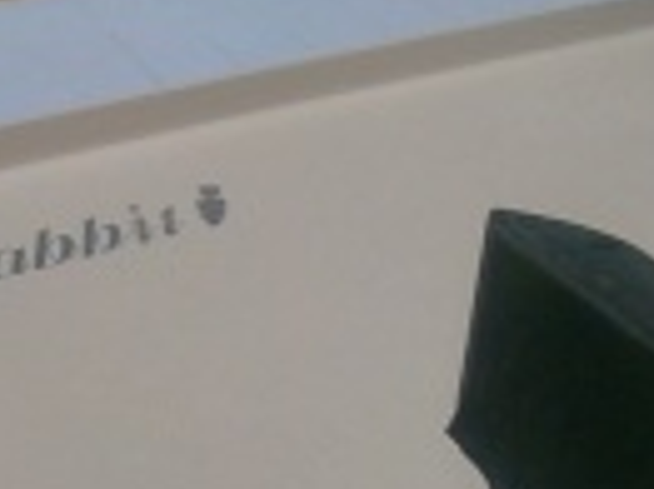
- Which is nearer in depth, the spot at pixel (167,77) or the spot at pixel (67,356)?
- the spot at pixel (67,356)
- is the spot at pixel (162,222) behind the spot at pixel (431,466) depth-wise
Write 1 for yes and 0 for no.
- 1
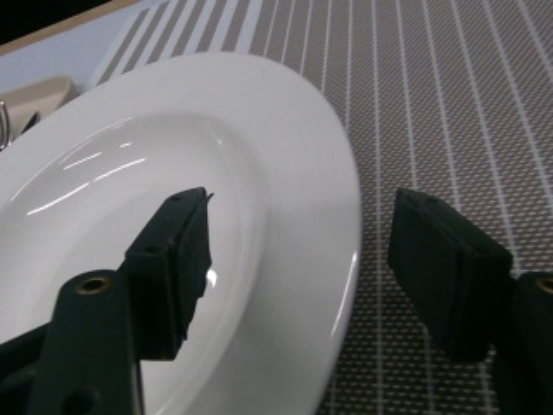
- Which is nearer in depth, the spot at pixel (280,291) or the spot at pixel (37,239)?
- the spot at pixel (280,291)
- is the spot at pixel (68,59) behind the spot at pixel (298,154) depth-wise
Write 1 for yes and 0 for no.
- 1
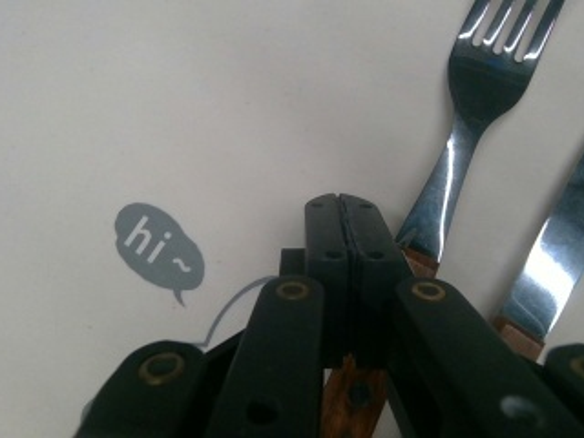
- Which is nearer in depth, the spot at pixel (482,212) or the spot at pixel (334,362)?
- the spot at pixel (334,362)
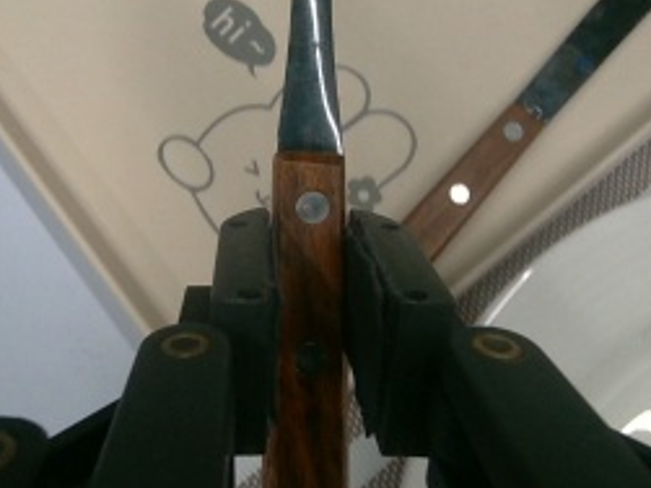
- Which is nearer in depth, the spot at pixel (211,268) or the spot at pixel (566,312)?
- the spot at pixel (566,312)
